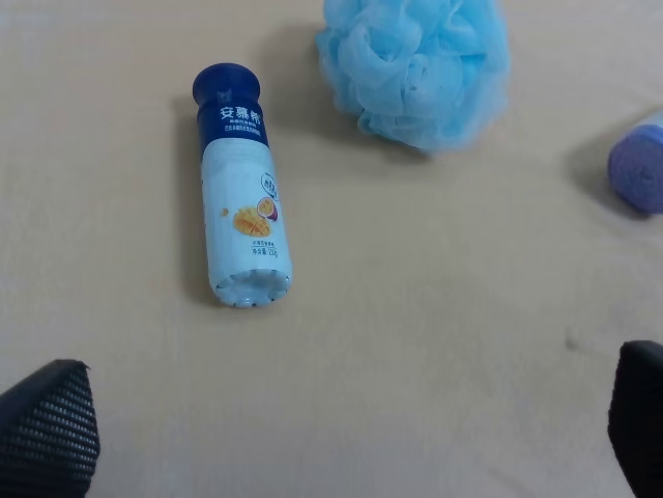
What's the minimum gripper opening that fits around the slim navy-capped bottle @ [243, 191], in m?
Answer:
Something like 0.046 m.
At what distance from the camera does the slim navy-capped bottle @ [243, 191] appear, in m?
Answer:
I'd say 0.387 m.
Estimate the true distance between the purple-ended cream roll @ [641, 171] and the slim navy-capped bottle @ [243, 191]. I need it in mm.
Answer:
Approximately 267 mm.
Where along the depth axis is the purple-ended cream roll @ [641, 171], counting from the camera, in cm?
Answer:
Looks like 43.1 cm.
